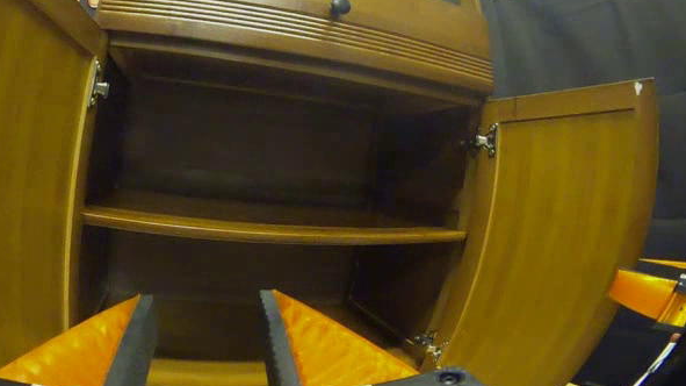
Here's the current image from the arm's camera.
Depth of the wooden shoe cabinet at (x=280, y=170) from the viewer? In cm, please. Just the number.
78.0

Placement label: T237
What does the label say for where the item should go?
T237

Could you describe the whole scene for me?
A wooden cabinet stands with both doors open, showing a dark, empty interior split by one shelf, with a drawer front and dark knob above. Two orange gripper fingers with dark edges reach in from the bottom, and part of another orange and black device shows at the right. Dark fabric-like material hangs in the background.

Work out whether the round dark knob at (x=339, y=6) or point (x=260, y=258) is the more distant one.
point (x=260, y=258)

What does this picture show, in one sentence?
It shows an open, empty wooden cabinet with a single shelf, seen from just behind a gripper with orange fingers.

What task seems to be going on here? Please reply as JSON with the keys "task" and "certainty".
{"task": "opening or closing the doors of a wooden cabinet, or reaching into it", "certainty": "low"}

